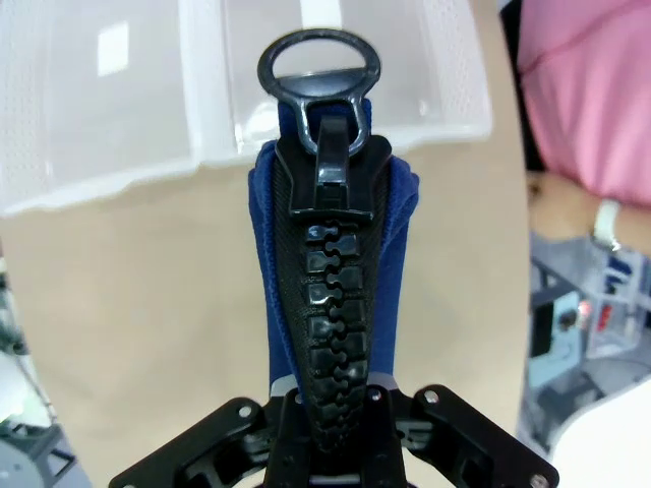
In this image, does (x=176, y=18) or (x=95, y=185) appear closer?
(x=95, y=185)

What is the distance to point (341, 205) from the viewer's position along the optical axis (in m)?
0.093

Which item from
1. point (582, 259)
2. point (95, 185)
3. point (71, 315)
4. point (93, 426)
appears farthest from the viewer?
point (582, 259)

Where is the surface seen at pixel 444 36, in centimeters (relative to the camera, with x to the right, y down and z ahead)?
(10.2, -18.5, 27.0)

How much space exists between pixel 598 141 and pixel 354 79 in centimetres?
34.0

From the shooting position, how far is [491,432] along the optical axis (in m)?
0.086

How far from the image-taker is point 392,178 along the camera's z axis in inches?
4.61

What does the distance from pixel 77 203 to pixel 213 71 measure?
19.6 centimetres

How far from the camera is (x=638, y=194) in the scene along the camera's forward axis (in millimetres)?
289

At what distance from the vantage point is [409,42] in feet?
0.977

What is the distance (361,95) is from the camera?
0.365ft

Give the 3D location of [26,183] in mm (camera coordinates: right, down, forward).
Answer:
(-291, -66, 272)

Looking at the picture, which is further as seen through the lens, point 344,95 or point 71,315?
point 71,315

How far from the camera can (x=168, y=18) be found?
0.933 feet

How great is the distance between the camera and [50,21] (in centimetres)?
27.1

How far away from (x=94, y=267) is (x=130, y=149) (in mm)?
128

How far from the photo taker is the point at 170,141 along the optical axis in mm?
308

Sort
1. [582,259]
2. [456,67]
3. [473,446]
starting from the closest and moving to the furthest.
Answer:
[473,446] < [456,67] < [582,259]

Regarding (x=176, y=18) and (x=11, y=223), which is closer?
(x=176, y=18)

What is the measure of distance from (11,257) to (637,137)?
0.687 m

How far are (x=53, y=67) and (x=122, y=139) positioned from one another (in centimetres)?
13.7

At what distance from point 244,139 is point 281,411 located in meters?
0.263

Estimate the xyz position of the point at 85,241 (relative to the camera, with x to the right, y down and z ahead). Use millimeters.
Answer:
(-246, -10, 326)
